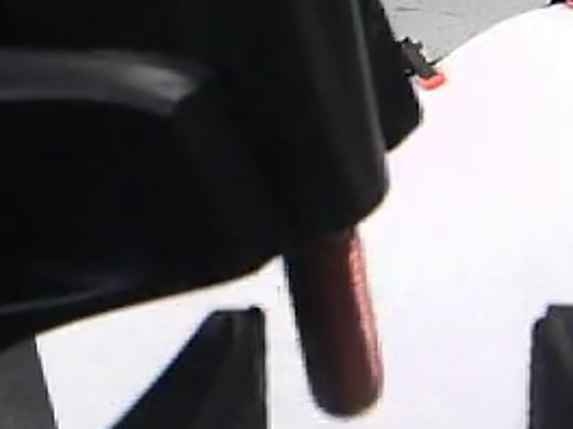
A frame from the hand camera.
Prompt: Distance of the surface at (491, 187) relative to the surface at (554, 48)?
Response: about 138mm

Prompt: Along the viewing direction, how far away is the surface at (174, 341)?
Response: about 604mm

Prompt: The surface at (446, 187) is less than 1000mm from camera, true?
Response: yes

